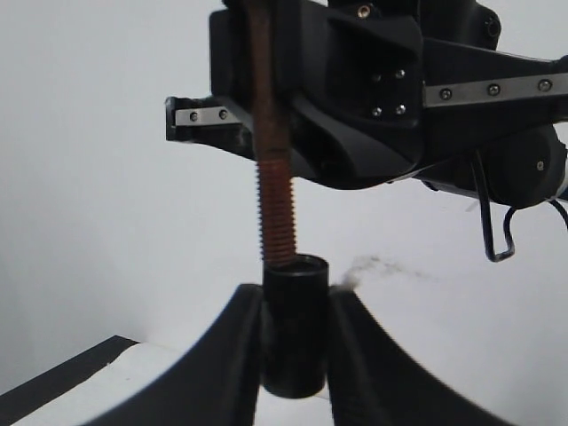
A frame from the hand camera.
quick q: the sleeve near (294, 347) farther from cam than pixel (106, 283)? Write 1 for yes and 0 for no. 0
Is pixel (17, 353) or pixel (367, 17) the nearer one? pixel (367, 17)
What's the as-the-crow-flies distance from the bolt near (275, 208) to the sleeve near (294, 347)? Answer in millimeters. approx. 35 mm
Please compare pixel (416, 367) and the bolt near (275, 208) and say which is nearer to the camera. pixel (416, 367)
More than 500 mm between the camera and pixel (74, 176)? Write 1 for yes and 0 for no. 1
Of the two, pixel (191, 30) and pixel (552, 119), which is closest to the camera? pixel (552, 119)
